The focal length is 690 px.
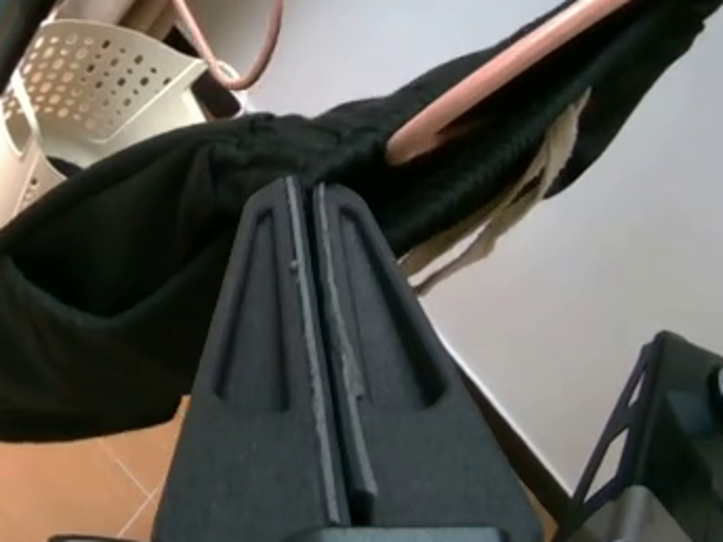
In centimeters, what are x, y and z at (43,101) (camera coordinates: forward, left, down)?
(122.3, 60.8, -32.5)

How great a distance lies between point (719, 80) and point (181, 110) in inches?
38.30

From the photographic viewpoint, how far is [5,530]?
3.249 ft

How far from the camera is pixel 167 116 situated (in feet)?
4.176

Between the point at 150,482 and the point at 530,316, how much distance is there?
37.31 inches

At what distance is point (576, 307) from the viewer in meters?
1.631

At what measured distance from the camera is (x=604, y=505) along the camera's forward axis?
1.598ft

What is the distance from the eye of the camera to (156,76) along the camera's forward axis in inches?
48.70

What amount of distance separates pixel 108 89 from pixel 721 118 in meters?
1.140

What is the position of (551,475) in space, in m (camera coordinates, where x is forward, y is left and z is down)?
(1.864, -0.477, 0.520)

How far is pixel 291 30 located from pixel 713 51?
824 millimetres

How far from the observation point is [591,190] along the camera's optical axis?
147.9 centimetres

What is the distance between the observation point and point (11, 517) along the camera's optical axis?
3.294 ft

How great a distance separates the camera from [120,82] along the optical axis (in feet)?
4.077

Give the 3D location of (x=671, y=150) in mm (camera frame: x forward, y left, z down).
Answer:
(1390, -583, -233)

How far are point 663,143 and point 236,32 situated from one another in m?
0.948

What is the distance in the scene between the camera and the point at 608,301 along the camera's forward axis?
1.595 meters

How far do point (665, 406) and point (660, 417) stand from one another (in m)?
0.013
